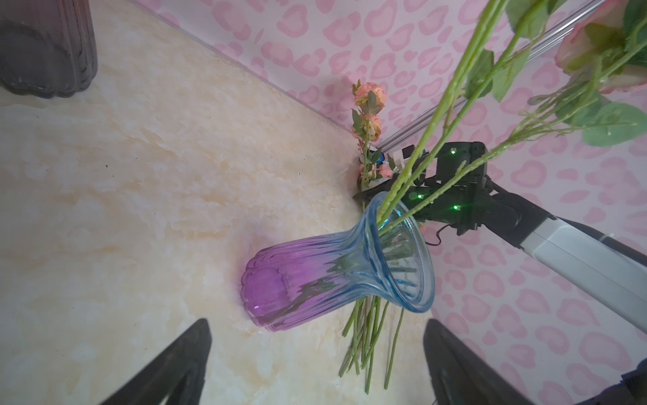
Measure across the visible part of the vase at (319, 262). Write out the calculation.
Real size ~ 22.0 cm
Endpoints: (244, 272), (427, 248)
Size in the image = sqrt((427 - 244)**2 + (272 - 248)**2) = 185 px
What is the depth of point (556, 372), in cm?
54.1
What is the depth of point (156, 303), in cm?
24.1
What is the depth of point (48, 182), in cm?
21.7
